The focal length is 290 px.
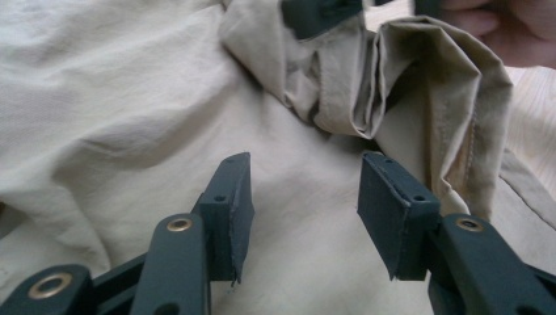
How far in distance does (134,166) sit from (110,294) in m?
0.075

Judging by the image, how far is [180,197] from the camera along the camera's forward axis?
0.383ft

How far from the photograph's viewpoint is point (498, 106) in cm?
13.0

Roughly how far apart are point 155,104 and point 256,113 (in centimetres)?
5.6

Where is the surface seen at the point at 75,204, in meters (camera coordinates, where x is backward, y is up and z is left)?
(-0.090, -0.015, 0.065)

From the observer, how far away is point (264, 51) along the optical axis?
6.56 inches

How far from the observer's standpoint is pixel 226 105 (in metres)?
0.162

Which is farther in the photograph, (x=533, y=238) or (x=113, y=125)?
(x=533, y=238)

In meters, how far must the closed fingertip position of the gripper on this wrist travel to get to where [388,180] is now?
0.038

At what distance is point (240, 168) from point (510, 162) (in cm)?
21.4

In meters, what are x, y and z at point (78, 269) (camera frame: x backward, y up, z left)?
(-0.056, -0.022, 0.040)

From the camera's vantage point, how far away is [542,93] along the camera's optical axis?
340 millimetres

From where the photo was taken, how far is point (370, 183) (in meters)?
0.092

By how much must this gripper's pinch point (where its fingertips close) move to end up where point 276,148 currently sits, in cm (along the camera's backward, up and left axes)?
(-4.2, 1.2, 1.1)

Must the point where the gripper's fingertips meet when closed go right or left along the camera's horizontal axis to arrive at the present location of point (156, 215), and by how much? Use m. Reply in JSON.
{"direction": "left", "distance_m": 0.056}

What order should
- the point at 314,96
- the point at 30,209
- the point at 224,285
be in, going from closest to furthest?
1. the point at 30,209
2. the point at 224,285
3. the point at 314,96

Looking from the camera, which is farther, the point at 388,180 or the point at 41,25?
the point at 41,25

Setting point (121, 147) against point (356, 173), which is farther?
point (356, 173)

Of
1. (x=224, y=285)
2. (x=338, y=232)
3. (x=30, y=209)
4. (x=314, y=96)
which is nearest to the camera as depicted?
(x=30, y=209)

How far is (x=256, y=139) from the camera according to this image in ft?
0.516

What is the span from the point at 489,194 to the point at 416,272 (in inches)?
3.32

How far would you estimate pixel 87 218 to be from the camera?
0.091m

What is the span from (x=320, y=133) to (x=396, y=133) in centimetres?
4.4

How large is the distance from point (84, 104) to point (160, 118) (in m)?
0.039

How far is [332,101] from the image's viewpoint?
16.1 cm

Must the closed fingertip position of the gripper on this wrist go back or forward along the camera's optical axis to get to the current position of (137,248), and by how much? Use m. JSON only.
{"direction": "back", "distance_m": 0.020}

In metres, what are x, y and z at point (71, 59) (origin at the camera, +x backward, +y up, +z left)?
(-0.147, 0.051, 0.108)
